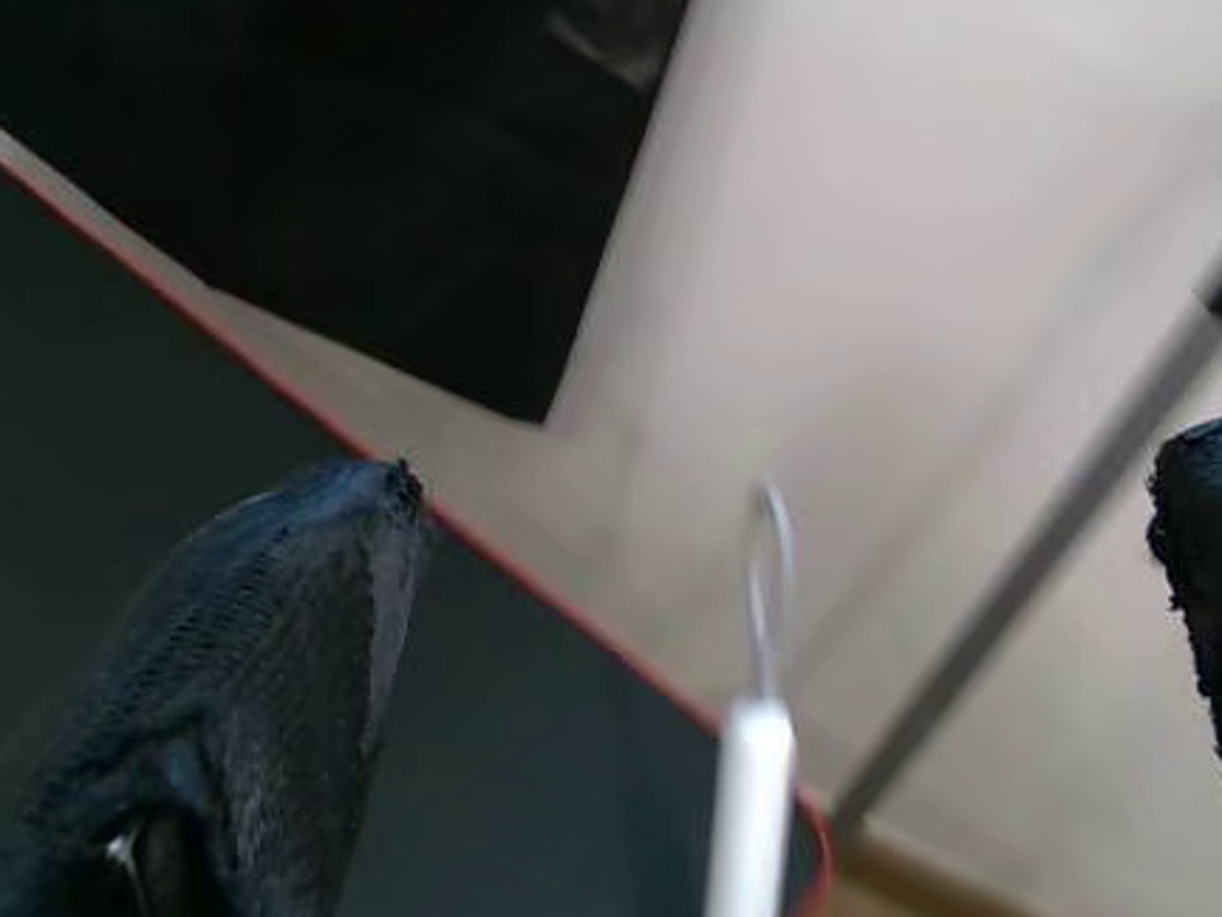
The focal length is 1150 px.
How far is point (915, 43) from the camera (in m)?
0.60
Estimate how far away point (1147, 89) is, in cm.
57.6
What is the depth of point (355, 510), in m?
0.09
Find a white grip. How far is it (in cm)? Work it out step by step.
Location: (739, 858)
Endpoints: (712, 854), (786, 860)
Span in pixels = sqrt((786 - 712)^2 + (860 - 854)^2) = 74 px
True span ≈ 2.6 cm
Distance from the camera = focal length * true span / span in pixels = 1150 * 2.6 / 74 = 40.4 cm
